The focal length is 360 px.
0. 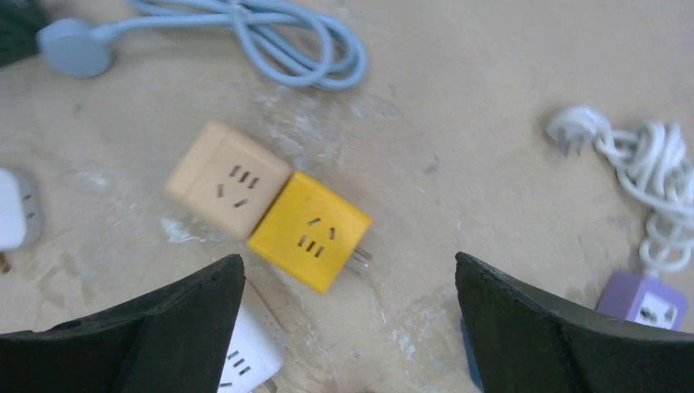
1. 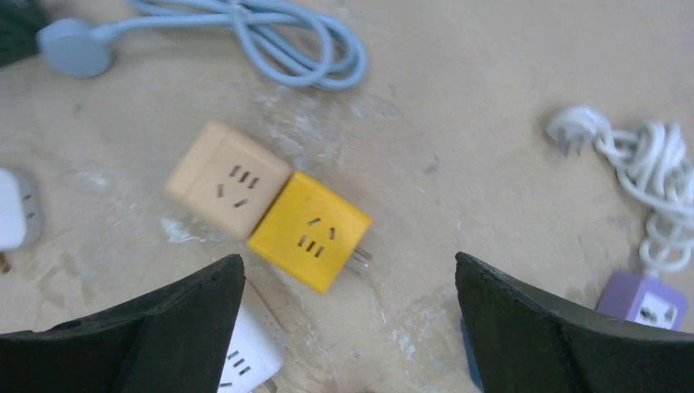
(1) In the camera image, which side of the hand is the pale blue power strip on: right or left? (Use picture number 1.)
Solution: Left.
